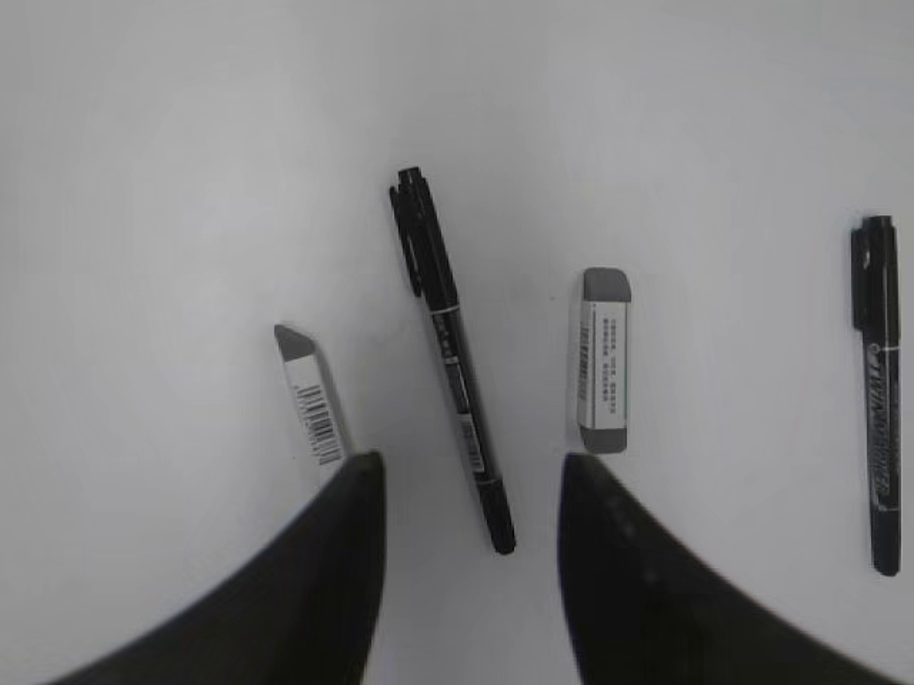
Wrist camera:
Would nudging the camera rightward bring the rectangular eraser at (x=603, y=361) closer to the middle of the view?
yes

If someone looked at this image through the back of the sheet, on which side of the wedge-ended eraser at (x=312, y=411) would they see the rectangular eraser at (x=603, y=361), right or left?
left

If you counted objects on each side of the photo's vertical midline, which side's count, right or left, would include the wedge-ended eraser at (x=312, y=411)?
left

